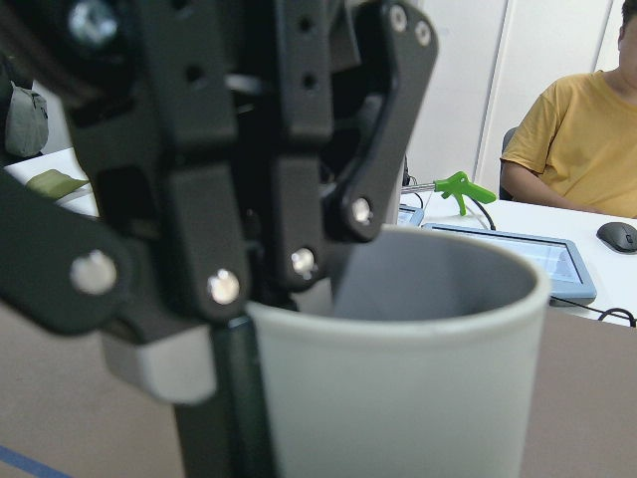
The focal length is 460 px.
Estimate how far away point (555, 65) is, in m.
2.11
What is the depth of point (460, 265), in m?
0.15
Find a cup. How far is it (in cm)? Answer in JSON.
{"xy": [408, 383], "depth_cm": 9.2}
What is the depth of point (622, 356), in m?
0.50
